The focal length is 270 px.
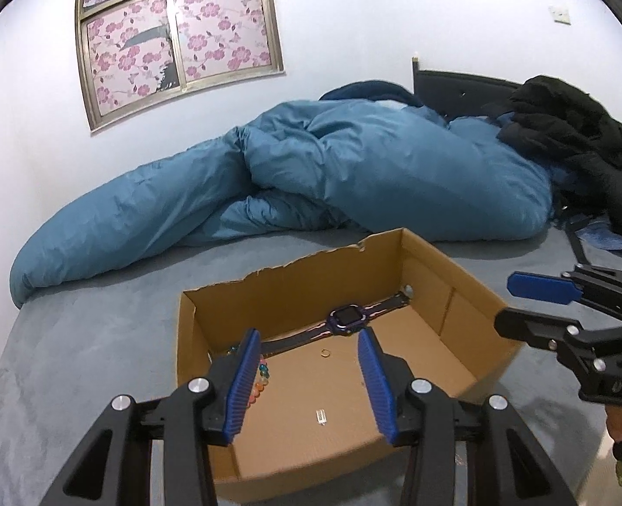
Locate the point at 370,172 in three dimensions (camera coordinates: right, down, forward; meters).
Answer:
(0.096, -0.131, 0.413)

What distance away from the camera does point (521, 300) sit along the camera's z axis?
33.7 centimetres

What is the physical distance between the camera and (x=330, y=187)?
1.475 ft

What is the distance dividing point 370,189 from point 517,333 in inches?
13.70

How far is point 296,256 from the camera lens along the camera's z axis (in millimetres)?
522

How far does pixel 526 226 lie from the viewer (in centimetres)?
40.4

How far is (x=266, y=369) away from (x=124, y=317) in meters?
0.316

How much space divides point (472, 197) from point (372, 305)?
249 millimetres

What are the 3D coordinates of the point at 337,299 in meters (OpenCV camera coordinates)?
(0.036, 0.063, 0.355)

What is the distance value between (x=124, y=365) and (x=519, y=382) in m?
0.546

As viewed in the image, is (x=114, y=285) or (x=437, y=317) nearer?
(x=437, y=317)

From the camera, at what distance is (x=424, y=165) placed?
39.1 centimetres

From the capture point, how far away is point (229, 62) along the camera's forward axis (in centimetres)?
141.6

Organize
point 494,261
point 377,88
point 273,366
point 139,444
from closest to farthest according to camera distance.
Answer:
point 139,444 → point 273,366 → point 494,261 → point 377,88

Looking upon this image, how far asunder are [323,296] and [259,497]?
249 mm

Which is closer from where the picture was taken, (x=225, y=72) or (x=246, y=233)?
(x=246, y=233)

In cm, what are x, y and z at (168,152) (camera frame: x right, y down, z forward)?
(-90.4, -65.9, 147.0)

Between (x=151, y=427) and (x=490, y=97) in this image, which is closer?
(x=151, y=427)

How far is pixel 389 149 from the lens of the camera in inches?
15.87

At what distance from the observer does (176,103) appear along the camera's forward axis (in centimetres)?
134.7

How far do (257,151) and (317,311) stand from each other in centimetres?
34.4

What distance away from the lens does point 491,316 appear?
21.6 cm

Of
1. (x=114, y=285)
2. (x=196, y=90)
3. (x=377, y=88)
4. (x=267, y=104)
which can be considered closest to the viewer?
(x=114, y=285)
